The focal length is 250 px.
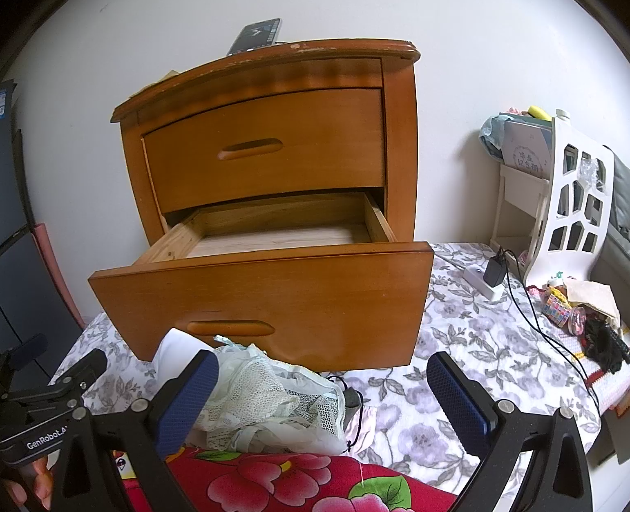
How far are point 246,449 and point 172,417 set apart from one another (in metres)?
0.13

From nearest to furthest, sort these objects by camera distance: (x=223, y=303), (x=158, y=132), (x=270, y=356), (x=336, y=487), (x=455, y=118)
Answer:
(x=336, y=487) < (x=223, y=303) < (x=270, y=356) < (x=158, y=132) < (x=455, y=118)

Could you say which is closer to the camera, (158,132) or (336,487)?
(336,487)

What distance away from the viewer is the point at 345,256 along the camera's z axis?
0.19 metres

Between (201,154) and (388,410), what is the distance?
483 mm

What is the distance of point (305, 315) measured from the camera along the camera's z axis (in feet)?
0.72

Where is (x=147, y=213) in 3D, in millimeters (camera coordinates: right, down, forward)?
(-304, -83, 379)

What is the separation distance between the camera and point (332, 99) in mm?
294

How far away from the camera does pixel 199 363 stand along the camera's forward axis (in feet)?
0.29

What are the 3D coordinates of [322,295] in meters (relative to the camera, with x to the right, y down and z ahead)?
(0.006, 0.033, 0.209)

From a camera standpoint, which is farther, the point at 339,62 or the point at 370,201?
the point at 370,201

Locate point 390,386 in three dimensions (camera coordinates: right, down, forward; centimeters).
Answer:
(12.1, 20.7, 34.9)

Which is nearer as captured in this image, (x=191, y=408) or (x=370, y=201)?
(x=191, y=408)

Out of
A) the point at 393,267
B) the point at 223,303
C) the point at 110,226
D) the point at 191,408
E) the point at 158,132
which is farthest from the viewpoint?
the point at 110,226

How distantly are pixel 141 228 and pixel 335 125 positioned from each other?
2.959 ft

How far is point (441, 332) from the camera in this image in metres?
0.43

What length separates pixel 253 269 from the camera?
199 millimetres

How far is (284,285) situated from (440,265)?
0.56 m

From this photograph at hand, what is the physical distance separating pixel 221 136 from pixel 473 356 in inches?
22.10

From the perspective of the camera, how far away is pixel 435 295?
52.8cm

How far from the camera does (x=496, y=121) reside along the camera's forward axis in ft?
1.61

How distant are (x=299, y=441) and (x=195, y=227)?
45.1 centimetres

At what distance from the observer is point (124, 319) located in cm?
24.2
